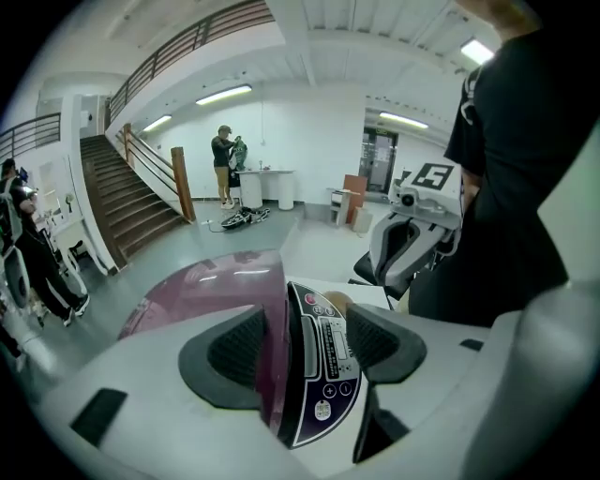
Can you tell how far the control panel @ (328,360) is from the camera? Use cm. Its depth is about 13.2 cm.
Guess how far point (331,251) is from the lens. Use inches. I'd say 80.3 in.
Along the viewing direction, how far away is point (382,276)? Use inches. 5.5 in, roughly.
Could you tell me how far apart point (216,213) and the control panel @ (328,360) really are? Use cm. Roughly 298.0 cm in a straight line.
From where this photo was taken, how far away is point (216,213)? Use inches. About 97.4 in from the camera.
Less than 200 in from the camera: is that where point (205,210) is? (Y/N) Y
